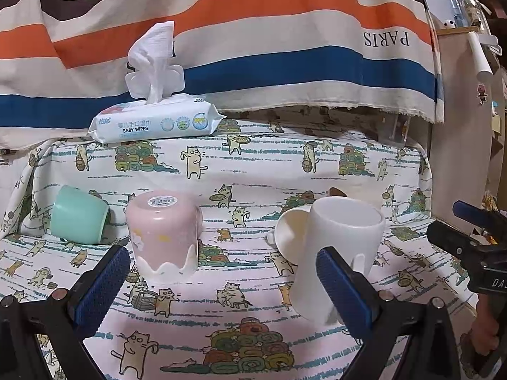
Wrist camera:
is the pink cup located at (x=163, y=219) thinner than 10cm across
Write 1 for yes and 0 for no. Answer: 1
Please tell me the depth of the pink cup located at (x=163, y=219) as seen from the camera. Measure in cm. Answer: 21.8
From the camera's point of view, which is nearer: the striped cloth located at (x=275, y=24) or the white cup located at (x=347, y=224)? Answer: white cup
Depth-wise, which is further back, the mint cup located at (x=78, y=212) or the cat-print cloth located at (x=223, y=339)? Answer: mint cup
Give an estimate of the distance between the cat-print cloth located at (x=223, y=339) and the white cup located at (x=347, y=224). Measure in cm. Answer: 14.6
